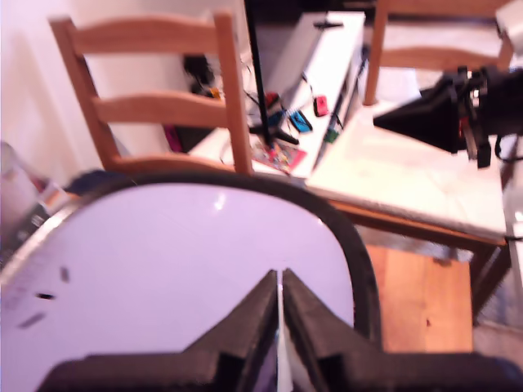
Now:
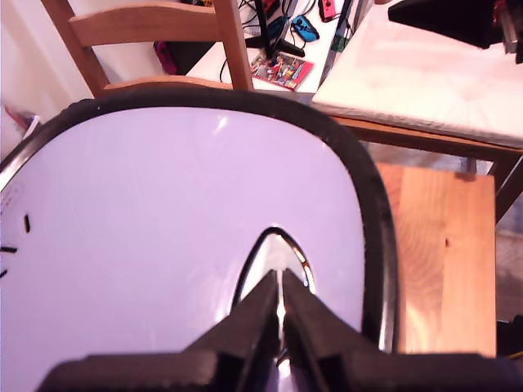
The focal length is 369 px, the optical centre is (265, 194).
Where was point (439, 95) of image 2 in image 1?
[420, 187]
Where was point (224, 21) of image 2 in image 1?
[232, 113]
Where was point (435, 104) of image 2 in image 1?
[417, 196]
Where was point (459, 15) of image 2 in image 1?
[430, 126]
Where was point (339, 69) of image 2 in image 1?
[330, 159]
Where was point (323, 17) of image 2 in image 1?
[316, 113]
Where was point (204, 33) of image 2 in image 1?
[214, 121]
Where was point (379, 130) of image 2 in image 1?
[365, 215]
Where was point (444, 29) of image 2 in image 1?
[418, 135]
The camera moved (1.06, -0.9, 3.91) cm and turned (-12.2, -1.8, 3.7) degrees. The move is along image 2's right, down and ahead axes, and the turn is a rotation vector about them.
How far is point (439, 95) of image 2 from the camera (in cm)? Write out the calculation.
In image 1: (420, 187)
Lens distortion: small
With the camera's turn undone = (420, 187) rotated by (12.2, 1.8, -3.7) degrees = (435, 95)
Disparity in x = 435 - 439 = -4 px, too small to triangulate
Estimated depth ≈ 82.8 cm
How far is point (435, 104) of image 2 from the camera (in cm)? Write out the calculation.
In image 1: (417, 196)
Lens distortion: small
With the camera's turn undone = (417, 196) rotated by (12.2, 1.8, -3.7) degrees = (432, 105)
Disparity in x = 432 - 435 = -3 px, too small to triangulate
Estimated depth ≈ 81.4 cm
